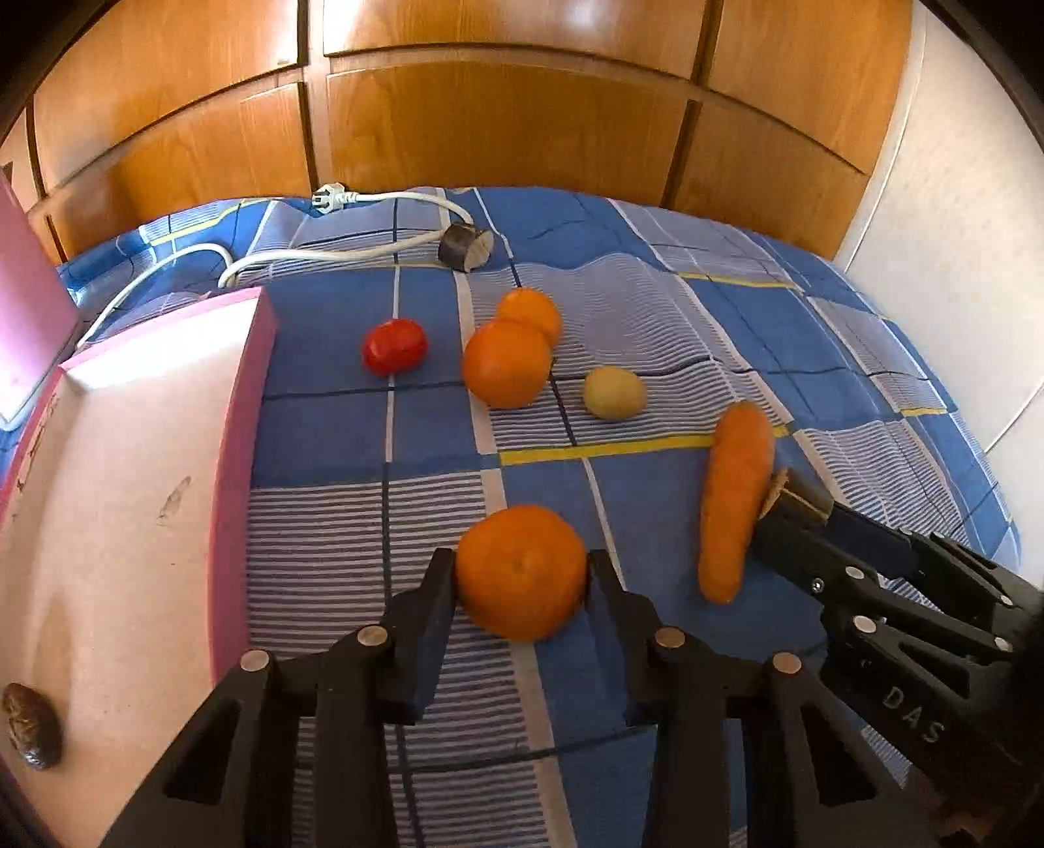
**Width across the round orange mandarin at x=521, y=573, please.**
Roughly 0.037 m.

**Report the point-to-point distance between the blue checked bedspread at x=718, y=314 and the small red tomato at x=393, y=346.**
Roughly 0.218 m.

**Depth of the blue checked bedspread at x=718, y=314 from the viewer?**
Roughly 0.247 m.

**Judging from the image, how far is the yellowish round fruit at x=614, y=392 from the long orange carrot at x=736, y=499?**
Roughly 0.068 m.

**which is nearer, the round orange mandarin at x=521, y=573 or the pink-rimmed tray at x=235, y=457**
The round orange mandarin.

